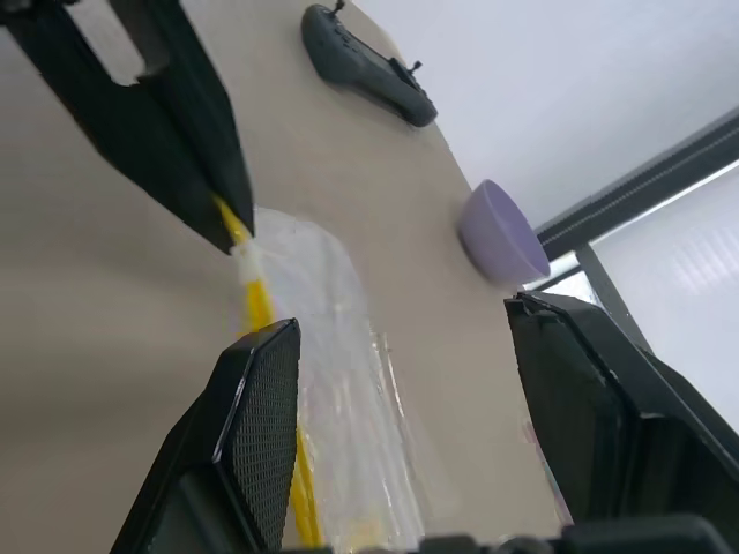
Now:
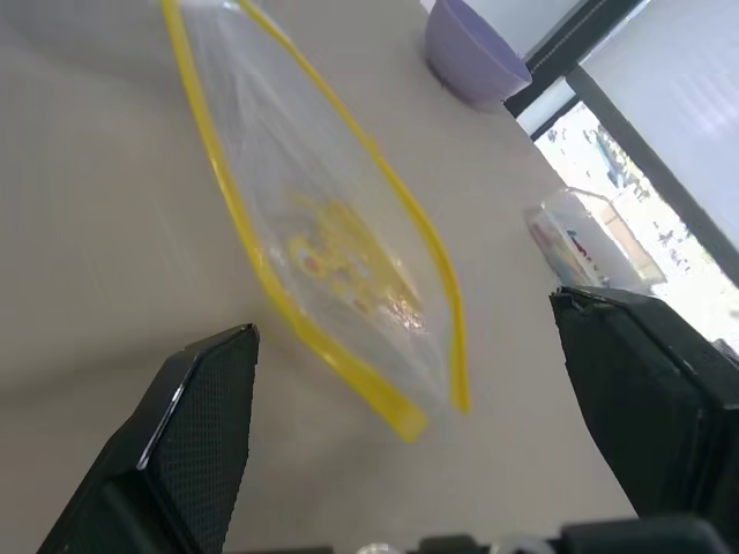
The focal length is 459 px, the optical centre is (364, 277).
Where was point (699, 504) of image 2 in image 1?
on the gripper
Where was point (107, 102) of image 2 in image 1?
[187, 335]
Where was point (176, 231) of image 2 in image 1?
hidden
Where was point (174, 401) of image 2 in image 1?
on the gripper
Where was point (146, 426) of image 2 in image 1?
on the gripper
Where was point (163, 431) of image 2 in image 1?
on the gripper
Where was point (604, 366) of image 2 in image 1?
on the gripper
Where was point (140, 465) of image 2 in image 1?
on the gripper
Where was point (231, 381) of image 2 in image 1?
on the gripper
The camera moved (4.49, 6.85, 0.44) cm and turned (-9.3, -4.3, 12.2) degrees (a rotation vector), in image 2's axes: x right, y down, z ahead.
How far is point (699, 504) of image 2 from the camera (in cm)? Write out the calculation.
Same point in image 1: it moves with the camera, so can't triangulate
Depth ≈ 6.0 cm
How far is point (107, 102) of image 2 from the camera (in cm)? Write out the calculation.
Same point in image 1: (187, 335)
Lens distortion: small
Corrected for the turn = (187, 335) rotated by (9.3, 4.3, -12.2) degrees = (235, 291)
Shift in y = 291 - 102 = 189 px
Pixels from centre = 291 - 277 = 14 px
Depth = (focal length · move down - pixels from centre · move ahead) / shift = (459 · 6.85 - 14 · 0.44) / 189 = (3144.15 - 6.16) / 189 = 3137.99 / 189 = 16.6 cm
